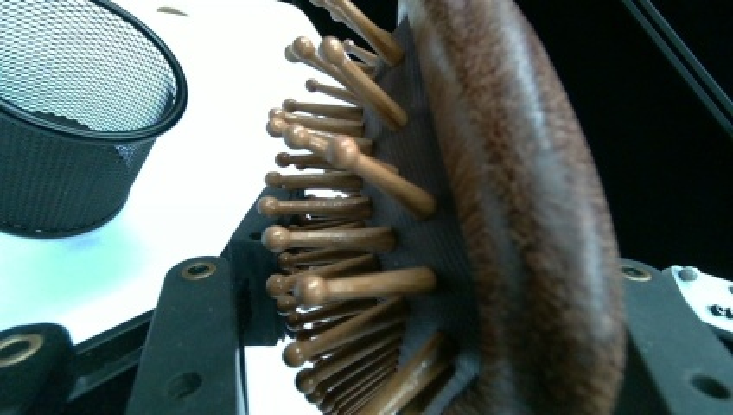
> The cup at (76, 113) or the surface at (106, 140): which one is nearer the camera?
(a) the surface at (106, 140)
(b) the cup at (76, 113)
(a) the surface at (106, 140)
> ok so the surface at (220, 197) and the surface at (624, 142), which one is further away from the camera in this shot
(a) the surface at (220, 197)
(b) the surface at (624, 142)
(b) the surface at (624, 142)
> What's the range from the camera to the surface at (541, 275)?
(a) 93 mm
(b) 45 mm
(b) 45 mm
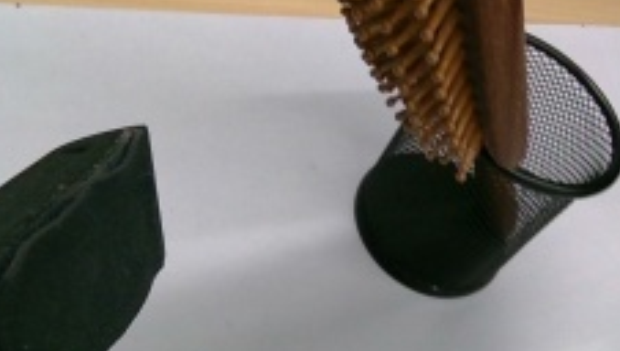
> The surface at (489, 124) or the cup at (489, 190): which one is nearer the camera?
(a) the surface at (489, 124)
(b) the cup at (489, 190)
(a) the surface at (489, 124)
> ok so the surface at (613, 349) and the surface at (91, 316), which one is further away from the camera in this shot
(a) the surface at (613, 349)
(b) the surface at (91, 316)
(a) the surface at (613, 349)
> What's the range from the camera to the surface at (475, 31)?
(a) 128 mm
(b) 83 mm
(a) 128 mm
